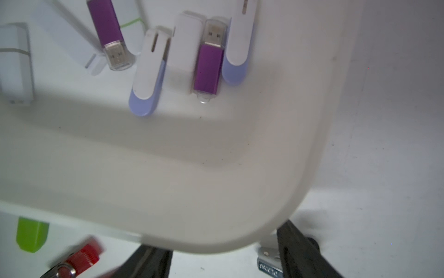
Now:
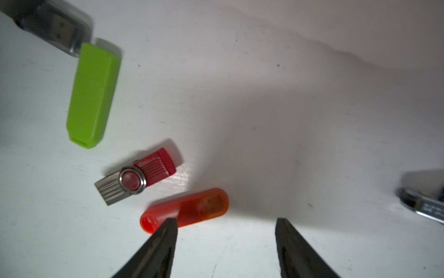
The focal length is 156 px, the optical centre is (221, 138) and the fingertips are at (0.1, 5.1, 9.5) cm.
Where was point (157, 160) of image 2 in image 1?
[83, 255]
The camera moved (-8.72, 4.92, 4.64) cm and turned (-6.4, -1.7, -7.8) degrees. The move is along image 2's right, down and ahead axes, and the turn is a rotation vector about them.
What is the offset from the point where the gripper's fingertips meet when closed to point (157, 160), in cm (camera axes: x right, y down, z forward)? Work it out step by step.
Match in image 1: (83, 255)
Lens distortion: small
With the camera's turn undone = (83, 255) rotated by (6.4, 1.7, 7.8) degrees = (87, 210)
Parallax in x = 87 − 157 = -70 px
Pixels from centre = 87 − 221 = -134 px
Depth = (focal length × move right − pixels from centre × move ahead) ÷ parallax = (156 × (-8.72) − (-134) × 4.64) ÷ (-70) = (-1360.32 − (-621.76)) ÷ (-70) = -738.56 ÷ (-70) = 10.6 cm
Right of the camera = (x − centre x) × depth ÷ focal length = (157 − 221) × 10.6 ÷ 156 = -4.3 cm
Down from the camera = (y − centre y) × depth ÷ focal length = (160 − 138) × 10.6 ÷ 156 = 1.5 cm
Offset = (right, down, depth) − fingertips = (-4.3, 1.5, 10.6) − (0.1, 5.1, 9.5) = (-4.4, -3.6, 1.1) cm
Would the fingertips close on that exact spot? no
